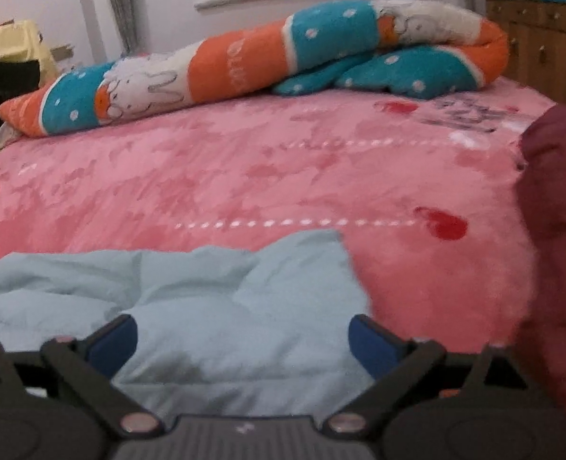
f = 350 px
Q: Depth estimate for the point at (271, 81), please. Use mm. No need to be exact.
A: 760 mm
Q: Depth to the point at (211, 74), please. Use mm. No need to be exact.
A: 733 mm
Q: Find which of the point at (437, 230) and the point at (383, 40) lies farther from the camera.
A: the point at (383, 40)
